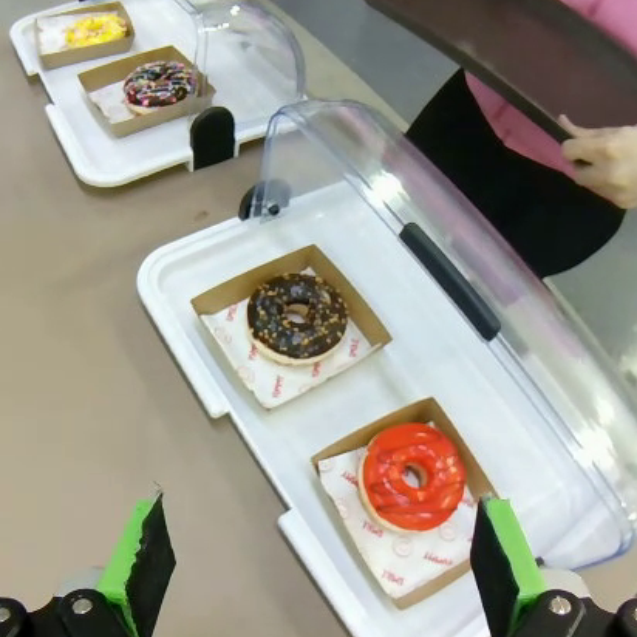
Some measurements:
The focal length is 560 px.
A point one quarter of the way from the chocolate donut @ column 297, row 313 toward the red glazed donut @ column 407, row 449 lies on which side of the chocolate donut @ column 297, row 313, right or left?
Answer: Right.
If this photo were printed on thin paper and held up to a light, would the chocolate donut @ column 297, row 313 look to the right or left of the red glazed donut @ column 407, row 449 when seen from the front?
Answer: Left.
